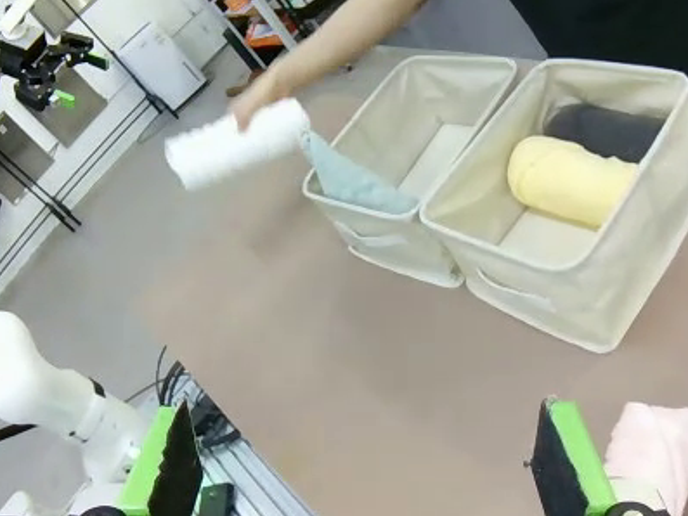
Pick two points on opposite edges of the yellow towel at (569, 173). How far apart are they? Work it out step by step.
Physical span ~ 8.5 cm
Edge pixels: (556, 215), (579, 146)
Span in the image = sqrt((579 - 556)**2 + (215 - 146)**2) = 73 px
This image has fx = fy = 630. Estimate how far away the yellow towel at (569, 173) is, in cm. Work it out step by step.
Distance from the camera = focal length * physical span / span in the image = 630 * 8.5 / 73 = 73.4 cm
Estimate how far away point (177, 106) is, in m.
4.14
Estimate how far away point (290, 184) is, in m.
1.14
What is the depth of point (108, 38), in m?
3.91
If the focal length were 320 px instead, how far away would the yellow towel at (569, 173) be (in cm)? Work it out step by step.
Distance from the camera = focal length * physical span / span in the image = 320 * 8.5 / 73 = 37.3 cm
